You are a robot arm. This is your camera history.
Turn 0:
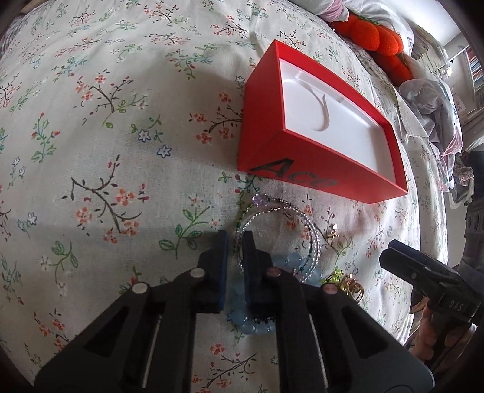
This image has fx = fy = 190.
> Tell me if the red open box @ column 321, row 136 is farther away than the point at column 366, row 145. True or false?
false
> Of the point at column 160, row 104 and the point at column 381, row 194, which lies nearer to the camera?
The closer one is the point at column 160, row 104.
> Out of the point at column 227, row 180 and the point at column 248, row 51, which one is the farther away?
Probably the point at column 248, row 51.
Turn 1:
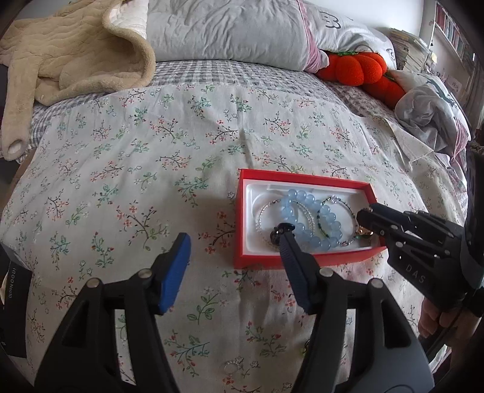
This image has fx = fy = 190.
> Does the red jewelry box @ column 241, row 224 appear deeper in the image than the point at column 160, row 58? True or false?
false
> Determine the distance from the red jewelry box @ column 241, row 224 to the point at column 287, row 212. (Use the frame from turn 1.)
Around 59 millimeters.
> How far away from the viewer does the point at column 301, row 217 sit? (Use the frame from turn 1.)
190 millimeters.
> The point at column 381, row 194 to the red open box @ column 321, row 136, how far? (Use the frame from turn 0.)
approx 96 millimeters
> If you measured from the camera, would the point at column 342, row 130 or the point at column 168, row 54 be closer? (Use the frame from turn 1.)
Should be the point at column 342, row 130.
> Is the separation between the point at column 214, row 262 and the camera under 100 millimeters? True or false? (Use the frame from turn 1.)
false
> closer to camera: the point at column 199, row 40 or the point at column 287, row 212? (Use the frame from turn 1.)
Pretty sure it's the point at column 287, row 212.
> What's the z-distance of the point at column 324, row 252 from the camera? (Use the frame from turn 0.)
It's about 135 millimeters away.
